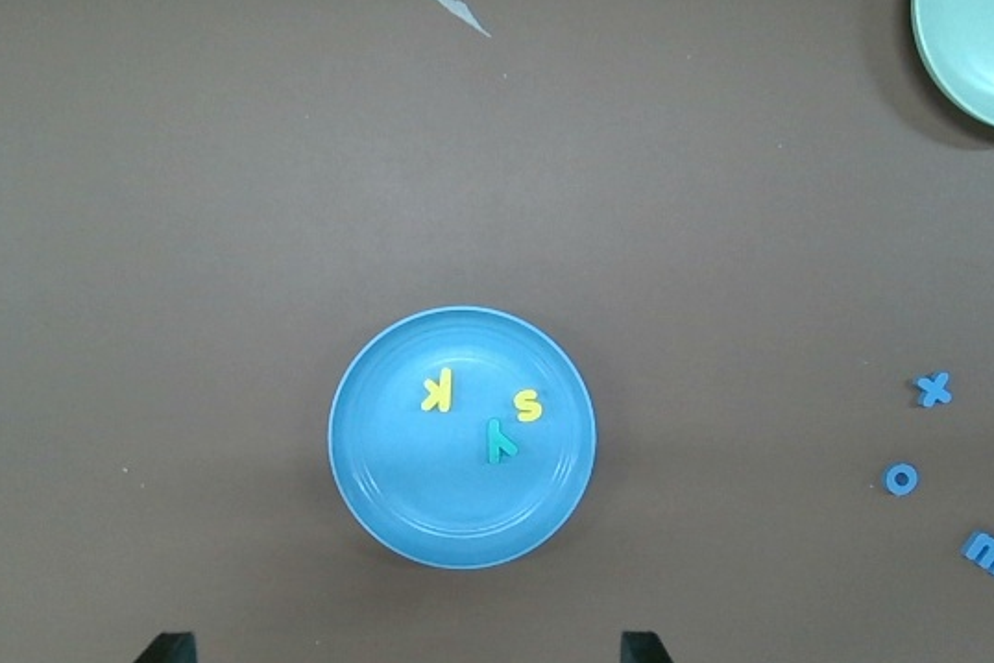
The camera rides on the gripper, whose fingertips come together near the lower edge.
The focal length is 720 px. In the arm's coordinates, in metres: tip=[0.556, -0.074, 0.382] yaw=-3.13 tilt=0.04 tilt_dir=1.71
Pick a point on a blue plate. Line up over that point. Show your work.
Blue plate: pixel (431, 481)
Going straight down, the gripper lands at: (441, 397)
Gap right in the picture: about -0.009 m
Gap up in the picture: about -0.065 m
Picture right, in the arm's axes = (cos(yaw), sin(yaw)) = (cos(-3.13), sin(-3.13)) = (-1.000, -0.012)
Picture up, in the arm's axes = (-sin(yaw), cos(yaw)) = (0.012, -1.000)
Move = gap right * picture right + gap up * picture up = -0.009 * (-1.000, -0.012) + (-0.065) * (0.012, -1.000) = (0.008, 0.065) m
Target = tip + move = (0.556, -0.074) + (0.008, 0.065) = (0.564, -0.009) m
Distance to move = sqrt(0.008^2 + 0.065^2) = 0.065 m
Lined up to begin with (within 0.02 m)? 0.065 >= 0.02, so no
